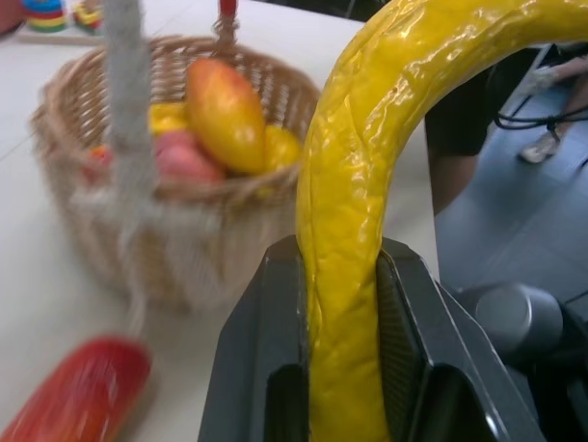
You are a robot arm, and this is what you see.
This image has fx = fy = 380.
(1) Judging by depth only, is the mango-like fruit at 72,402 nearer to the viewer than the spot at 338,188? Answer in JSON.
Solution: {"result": false}
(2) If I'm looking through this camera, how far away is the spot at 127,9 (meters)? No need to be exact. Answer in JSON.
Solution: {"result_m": 0.12}
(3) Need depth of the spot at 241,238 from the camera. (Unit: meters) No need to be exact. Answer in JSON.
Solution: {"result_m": 0.20}
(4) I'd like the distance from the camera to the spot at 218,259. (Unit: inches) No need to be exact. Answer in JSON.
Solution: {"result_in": 8}
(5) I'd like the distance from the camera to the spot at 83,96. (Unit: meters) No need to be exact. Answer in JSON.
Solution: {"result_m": 0.25}
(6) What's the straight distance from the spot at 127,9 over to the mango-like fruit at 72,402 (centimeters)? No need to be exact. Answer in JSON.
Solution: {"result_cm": 18}
